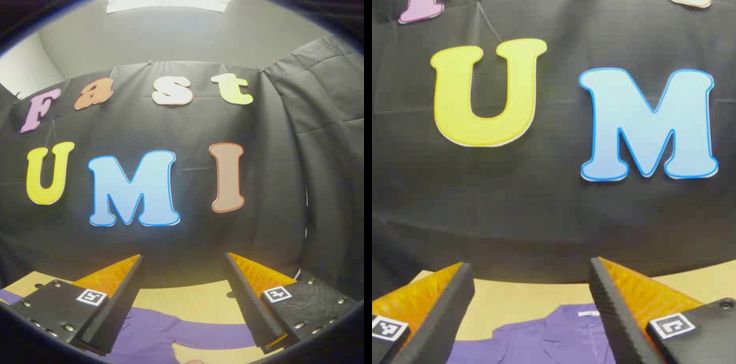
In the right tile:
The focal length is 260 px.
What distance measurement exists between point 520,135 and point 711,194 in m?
0.59

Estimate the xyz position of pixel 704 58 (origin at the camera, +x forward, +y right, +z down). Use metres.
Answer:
(0.554, 0.448, -0.379)

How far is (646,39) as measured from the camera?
57.9 centimetres

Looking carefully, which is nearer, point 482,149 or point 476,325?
point 476,325

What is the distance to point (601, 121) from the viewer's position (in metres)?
0.64

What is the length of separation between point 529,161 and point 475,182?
0.17 meters

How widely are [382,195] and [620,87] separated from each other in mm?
843

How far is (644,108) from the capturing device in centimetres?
61.8

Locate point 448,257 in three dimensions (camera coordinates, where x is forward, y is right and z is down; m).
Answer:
(0.733, -0.328, 0.284)

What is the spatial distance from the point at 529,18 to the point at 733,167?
806mm

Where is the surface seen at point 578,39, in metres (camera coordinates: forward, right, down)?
(0.607, 0.079, -0.447)

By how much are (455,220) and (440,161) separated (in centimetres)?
20.6

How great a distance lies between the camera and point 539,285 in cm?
72.9

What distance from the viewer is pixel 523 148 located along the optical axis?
2.210 ft

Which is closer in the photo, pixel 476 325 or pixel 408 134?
pixel 476 325

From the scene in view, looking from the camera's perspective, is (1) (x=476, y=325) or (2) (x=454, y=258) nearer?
(1) (x=476, y=325)

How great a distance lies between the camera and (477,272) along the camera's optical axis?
0.73 metres

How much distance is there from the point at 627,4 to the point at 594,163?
21.57 inches

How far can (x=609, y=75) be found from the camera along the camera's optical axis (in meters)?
0.61

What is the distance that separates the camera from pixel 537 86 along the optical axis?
2.124 ft

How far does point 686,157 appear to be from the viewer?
0.63m
